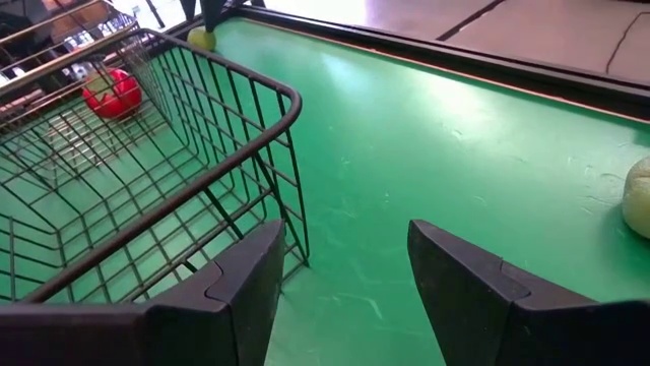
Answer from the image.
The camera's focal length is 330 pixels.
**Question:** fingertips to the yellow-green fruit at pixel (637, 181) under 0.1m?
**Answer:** no

